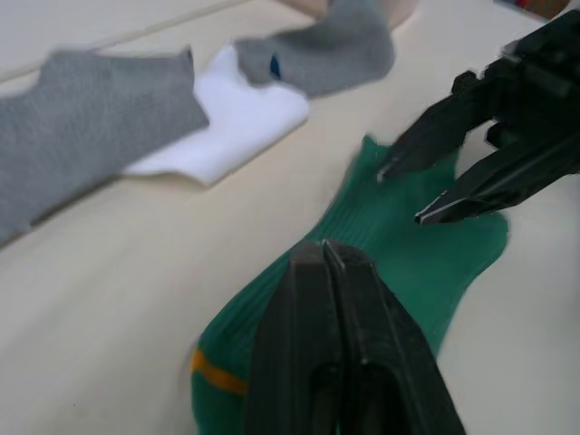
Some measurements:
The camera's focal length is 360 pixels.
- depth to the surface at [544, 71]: 5.9 inches
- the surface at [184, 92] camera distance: 8.6 inches
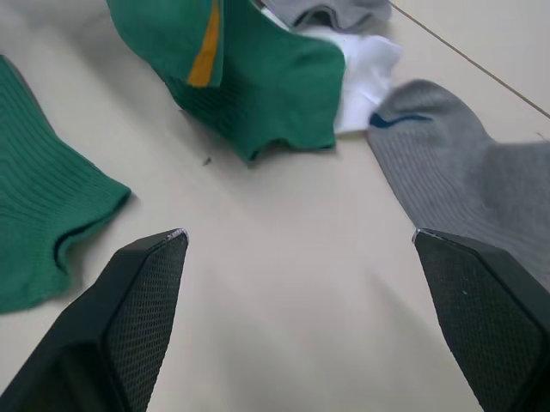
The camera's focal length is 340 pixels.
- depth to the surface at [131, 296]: 2.5 inches
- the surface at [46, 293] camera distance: 5.7 inches
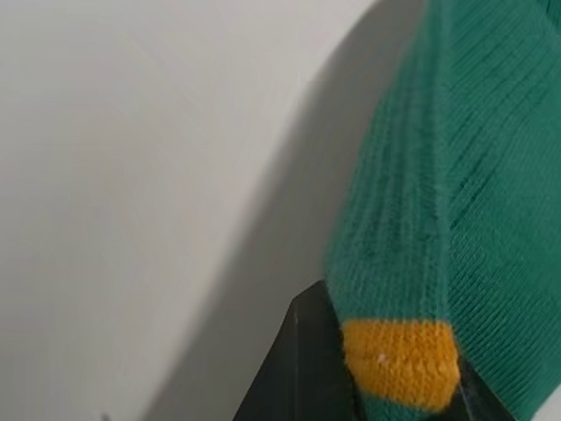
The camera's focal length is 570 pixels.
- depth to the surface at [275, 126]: 4.4 inches
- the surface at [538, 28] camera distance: 5.0 inches
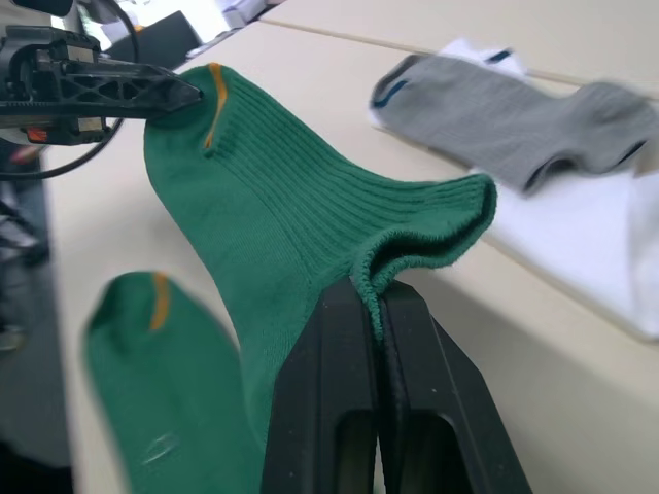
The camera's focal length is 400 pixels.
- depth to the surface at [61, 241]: 14.3 inches
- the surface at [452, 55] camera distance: 12.7 inches
